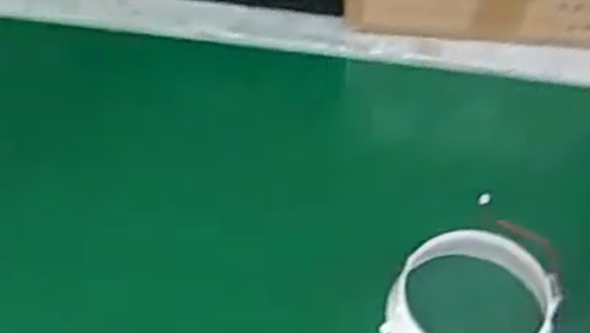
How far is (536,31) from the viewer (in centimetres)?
88.8

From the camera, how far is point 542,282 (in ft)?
2.355

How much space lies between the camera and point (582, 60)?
2.906ft

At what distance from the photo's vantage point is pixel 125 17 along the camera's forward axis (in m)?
0.922

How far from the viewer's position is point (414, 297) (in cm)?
71.1

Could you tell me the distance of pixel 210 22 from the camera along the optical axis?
0.943 m
